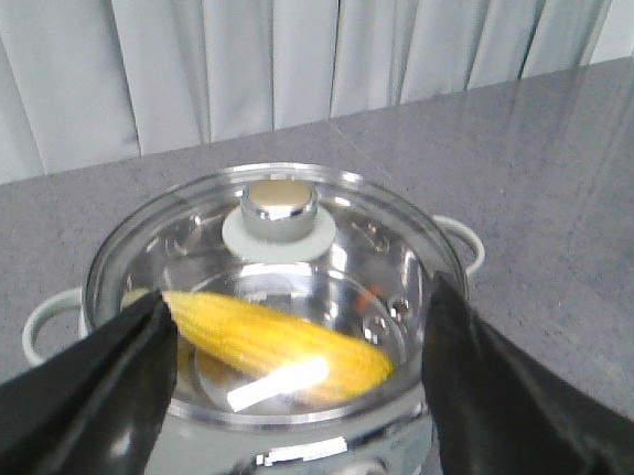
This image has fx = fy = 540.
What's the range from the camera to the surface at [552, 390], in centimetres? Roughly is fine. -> 8 centimeters
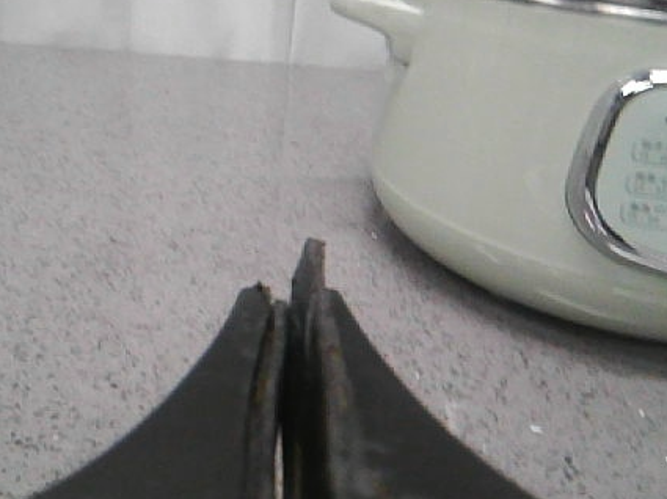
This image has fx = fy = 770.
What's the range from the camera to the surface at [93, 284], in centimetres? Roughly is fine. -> 33 centimeters
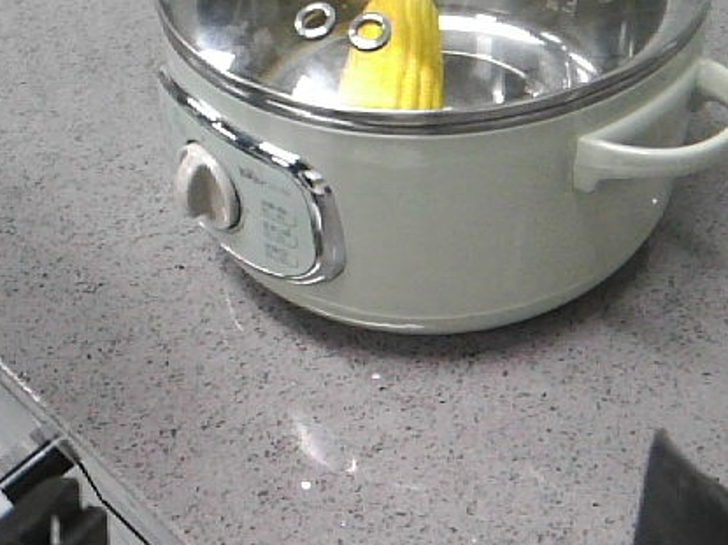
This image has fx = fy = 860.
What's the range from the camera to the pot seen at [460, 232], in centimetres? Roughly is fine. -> 34 centimeters
